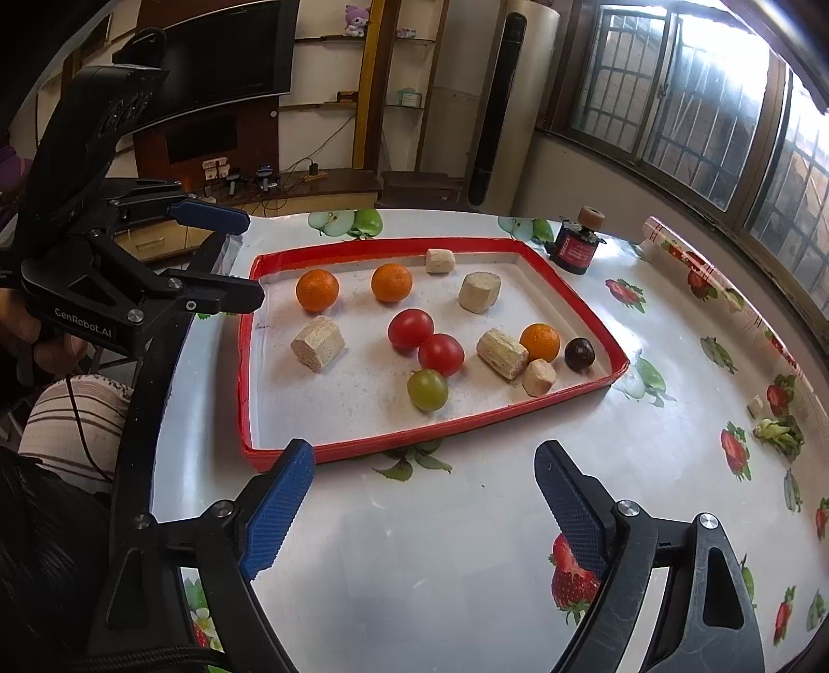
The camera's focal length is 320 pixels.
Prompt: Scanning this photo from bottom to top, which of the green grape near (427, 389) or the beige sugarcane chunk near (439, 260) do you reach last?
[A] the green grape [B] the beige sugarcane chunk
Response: B

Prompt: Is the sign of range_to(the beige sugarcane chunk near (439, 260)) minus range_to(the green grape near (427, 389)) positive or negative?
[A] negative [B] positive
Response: B

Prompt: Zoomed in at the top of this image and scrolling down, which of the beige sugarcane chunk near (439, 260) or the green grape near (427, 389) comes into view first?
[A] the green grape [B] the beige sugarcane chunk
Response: B

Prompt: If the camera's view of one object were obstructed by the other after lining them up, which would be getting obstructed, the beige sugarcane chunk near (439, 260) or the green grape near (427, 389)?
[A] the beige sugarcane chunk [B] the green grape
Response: A

